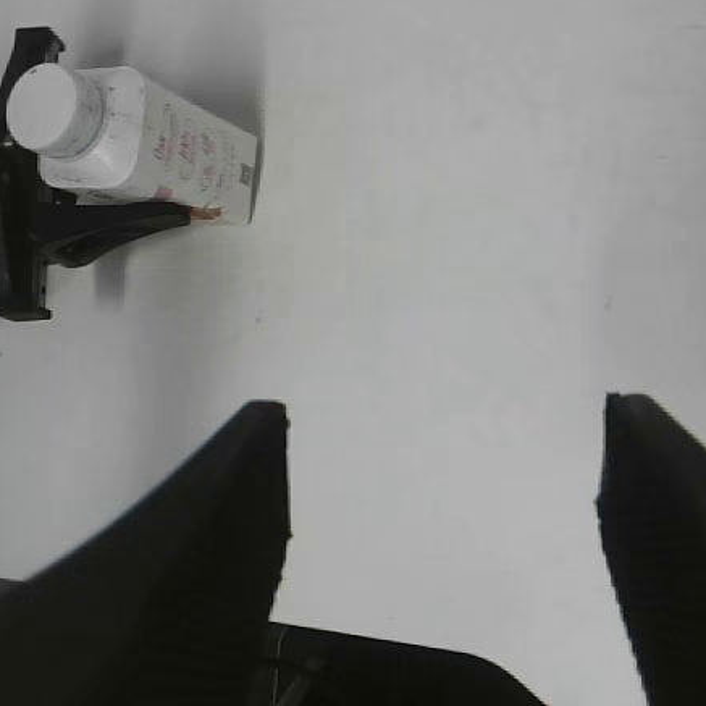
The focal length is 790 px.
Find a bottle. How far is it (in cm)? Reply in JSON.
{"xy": [113, 136], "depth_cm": 34.9}
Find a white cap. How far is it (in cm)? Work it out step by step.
Position in the image: (55, 107)
Edge pixels: (10, 94), (99, 129)
Span in the image = √((99 − 10)² + (129 − 94)²) = 96 px
Real span ≈ 4.4 cm
Depth = focal length × real span / span in the image = 790 × 4.4 / 96 = 36.2 cm
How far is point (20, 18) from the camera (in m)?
0.530
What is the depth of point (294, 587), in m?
0.411
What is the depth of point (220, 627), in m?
0.090
